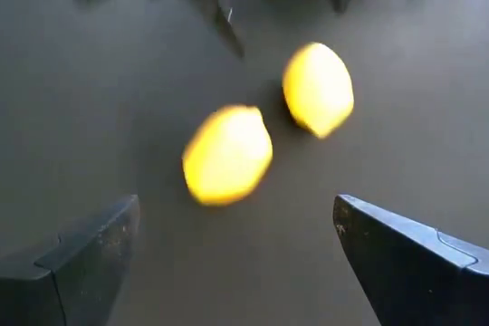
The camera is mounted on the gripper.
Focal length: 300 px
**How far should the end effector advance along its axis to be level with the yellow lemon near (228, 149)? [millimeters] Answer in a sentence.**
The along-axis distance from the fingertips to the yellow lemon near (228, 149) works out to 89 mm.

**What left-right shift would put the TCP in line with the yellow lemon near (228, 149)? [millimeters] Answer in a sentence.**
With respect to the gripper tips, the lateral displacement of the yellow lemon near (228, 149) is 2 mm left.

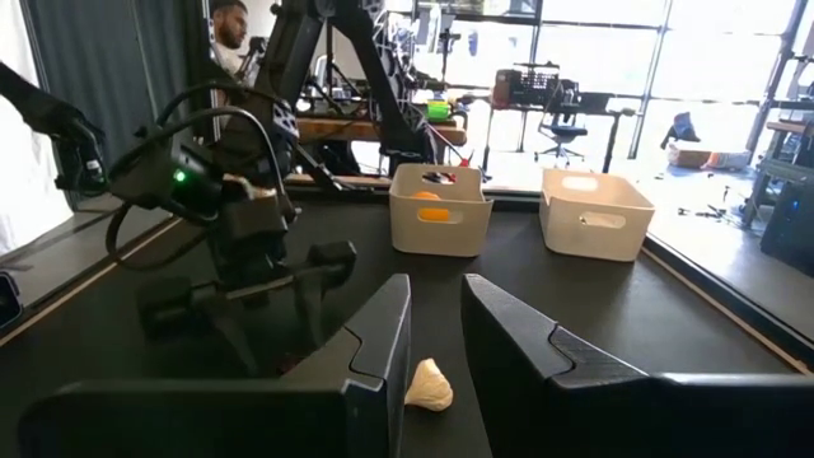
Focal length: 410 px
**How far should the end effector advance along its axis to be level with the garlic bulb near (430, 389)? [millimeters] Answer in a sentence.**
The along-axis distance from the fingertips to the garlic bulb near (430, 389) works out to 144 mm.

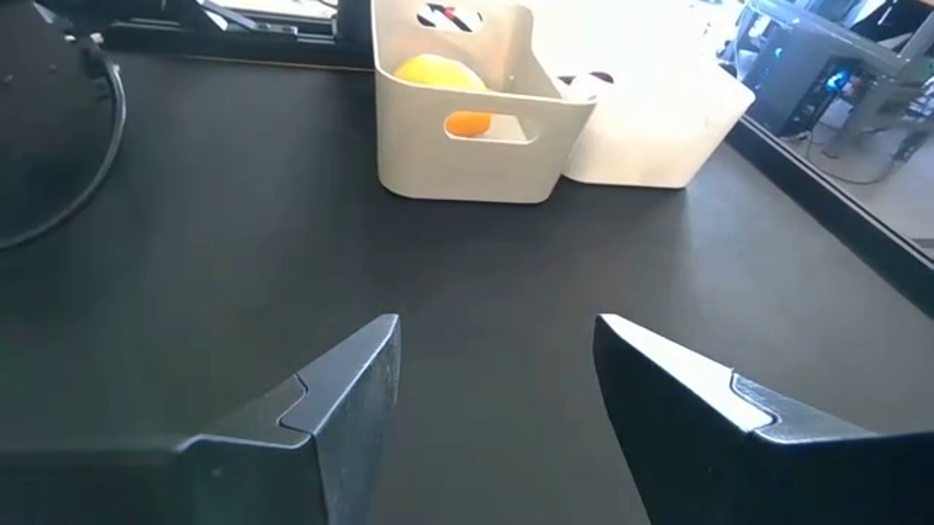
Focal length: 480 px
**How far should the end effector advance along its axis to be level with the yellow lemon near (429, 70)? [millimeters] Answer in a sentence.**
The along-axis distance from the fingertips to the yellow lemon near (429, 70) works out to 260 mm.

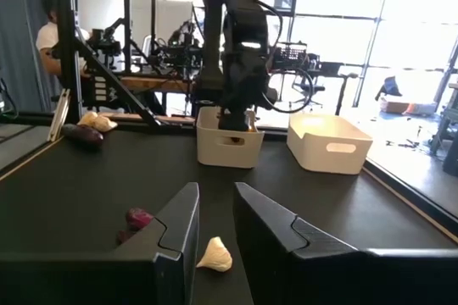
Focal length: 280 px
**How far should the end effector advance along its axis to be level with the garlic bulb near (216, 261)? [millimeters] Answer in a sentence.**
The along-axis distance from the fingertips to the garlic bulb near (216, 261) works out to 143 mm.

